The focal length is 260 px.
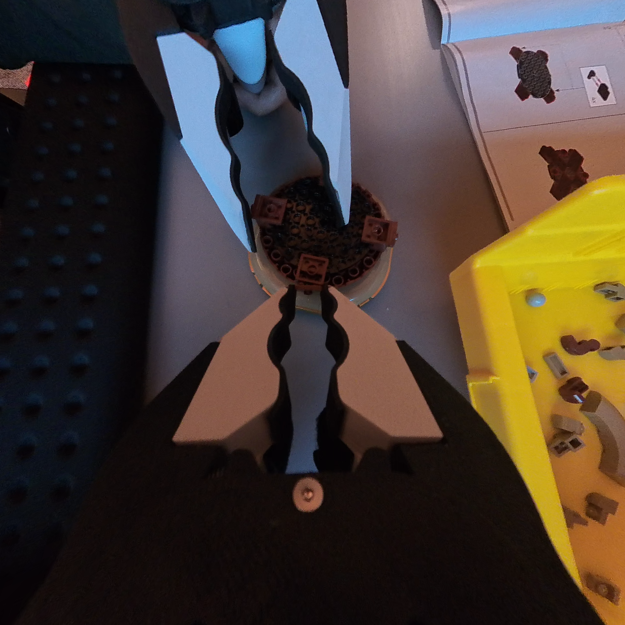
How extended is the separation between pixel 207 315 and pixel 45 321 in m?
0.093

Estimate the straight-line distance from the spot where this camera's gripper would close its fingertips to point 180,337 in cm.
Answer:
9.9

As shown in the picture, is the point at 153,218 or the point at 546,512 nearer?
the point at 546,512

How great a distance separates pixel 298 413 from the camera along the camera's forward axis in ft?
0.562

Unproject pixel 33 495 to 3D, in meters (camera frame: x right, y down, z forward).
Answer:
(-0.150, 0.098, 0.141)

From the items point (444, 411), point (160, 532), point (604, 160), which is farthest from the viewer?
point (604, 160)

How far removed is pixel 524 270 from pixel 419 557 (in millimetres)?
164

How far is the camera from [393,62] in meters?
0.232

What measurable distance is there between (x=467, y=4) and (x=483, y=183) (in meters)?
0.172

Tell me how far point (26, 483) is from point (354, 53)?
0.388 m

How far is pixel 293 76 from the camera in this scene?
127mm

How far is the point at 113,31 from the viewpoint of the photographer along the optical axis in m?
0.183

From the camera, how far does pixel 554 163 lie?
21.0 centimetres

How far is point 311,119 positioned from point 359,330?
4.51 inches

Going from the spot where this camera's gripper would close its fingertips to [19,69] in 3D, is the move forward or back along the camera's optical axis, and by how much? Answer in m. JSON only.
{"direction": "forward", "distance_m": 0.074}

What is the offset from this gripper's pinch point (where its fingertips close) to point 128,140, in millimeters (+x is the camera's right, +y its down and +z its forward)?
(-132, -111, 36)

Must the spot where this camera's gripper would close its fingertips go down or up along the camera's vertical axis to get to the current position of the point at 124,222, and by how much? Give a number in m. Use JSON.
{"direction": "up", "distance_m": 0.048}

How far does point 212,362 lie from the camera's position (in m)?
0.086

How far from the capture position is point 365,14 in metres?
0.244

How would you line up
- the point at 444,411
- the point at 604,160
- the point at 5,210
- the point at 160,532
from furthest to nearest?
the point at 604,160, the point at 5,210, the point at 444,411, the point at 160,532

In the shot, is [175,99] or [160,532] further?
[175,99]

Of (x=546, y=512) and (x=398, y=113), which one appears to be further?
(x=398, y=113)

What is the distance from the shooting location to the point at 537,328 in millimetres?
181

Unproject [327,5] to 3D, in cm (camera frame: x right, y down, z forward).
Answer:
(0.7, -14.0, 12.0)

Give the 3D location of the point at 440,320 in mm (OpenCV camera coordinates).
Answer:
(90, 5, 185)

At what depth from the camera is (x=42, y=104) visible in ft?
0.637

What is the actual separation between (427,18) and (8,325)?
414 mm
